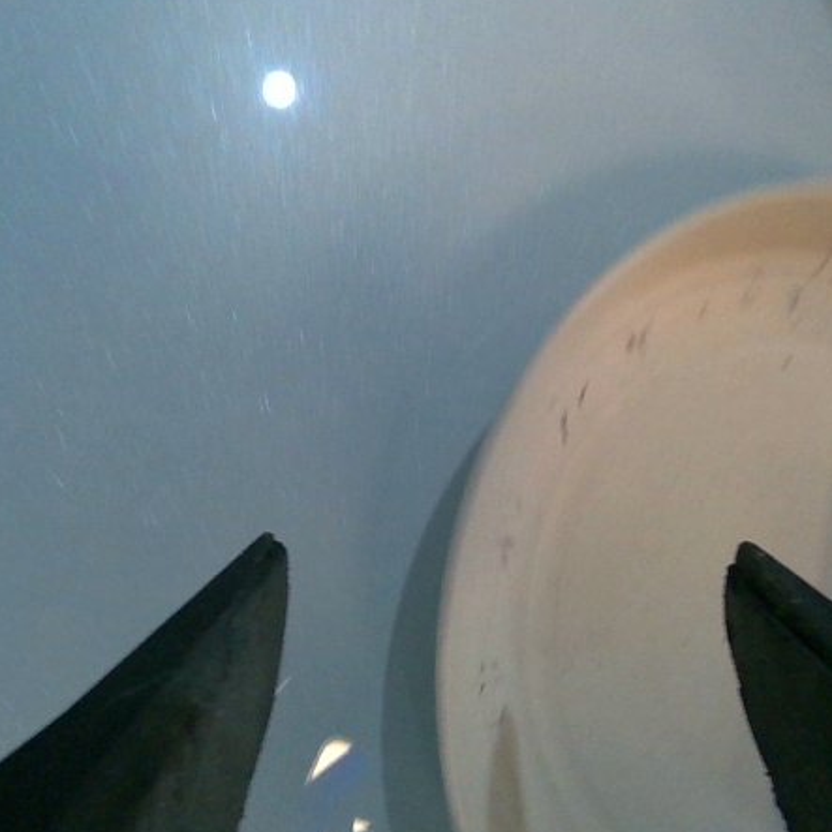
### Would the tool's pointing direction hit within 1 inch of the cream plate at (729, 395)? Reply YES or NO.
NO

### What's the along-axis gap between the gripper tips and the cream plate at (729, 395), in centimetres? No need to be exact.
Still 9 centimetres.

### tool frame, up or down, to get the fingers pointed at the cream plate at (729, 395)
Move down.

